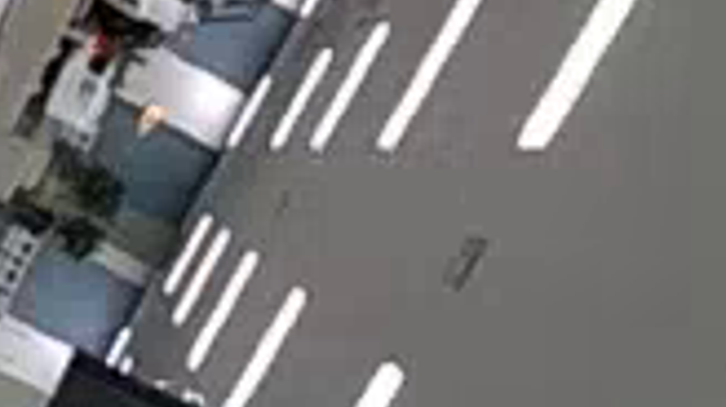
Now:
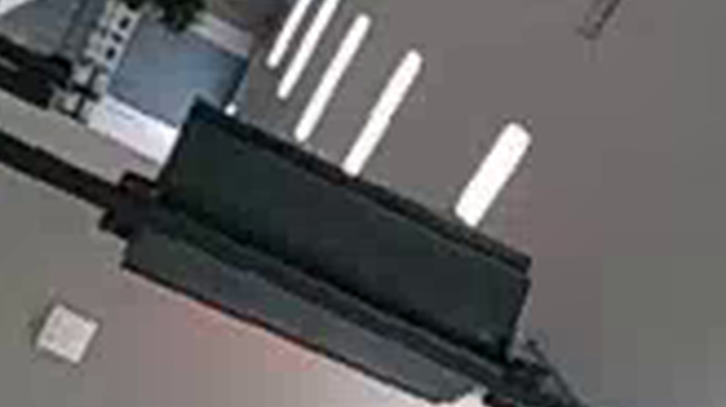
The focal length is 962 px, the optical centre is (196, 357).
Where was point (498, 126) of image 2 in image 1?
[375, 363]
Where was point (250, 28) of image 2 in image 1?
[147, 259]
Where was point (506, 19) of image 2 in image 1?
[381, 266]
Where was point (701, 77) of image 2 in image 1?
[552, 330]
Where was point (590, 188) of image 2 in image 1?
out of view
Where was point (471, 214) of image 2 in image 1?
out of view
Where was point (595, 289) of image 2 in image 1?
out of view
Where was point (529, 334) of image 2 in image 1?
out of view
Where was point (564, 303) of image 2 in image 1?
out of view
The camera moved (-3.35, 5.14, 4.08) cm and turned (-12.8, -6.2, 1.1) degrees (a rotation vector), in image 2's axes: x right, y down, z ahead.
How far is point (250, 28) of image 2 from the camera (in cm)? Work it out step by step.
Match in image 1: (147, 259)
Lens distortion: small
Corrected for the turn = (147, 259) rotated by (12.8, 6.2, -1.1) degrees = (248, 33)
Disparity in y = 33 - 28 = 5 px, too small to triangulate
Estimated depth: about 1026.9 cm
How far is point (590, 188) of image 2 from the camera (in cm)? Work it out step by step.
Match in image 1: out of view, so can't triangulate
Estimated depth: about 334.1 cm
